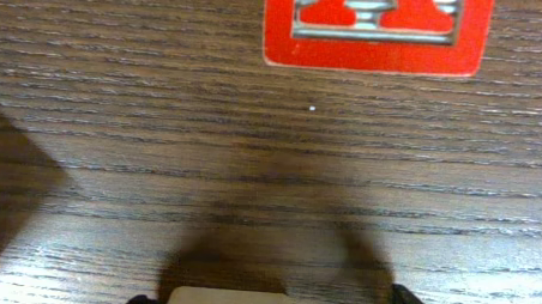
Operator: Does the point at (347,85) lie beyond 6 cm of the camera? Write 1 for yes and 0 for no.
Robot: 1
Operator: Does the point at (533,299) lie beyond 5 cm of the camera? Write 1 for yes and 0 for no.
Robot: 1
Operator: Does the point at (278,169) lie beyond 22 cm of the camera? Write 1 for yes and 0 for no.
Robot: 0
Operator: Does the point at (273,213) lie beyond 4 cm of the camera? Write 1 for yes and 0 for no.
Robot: 1
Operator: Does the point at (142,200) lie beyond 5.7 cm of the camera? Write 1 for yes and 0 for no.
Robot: 1
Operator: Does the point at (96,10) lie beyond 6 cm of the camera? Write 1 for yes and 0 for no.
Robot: 1
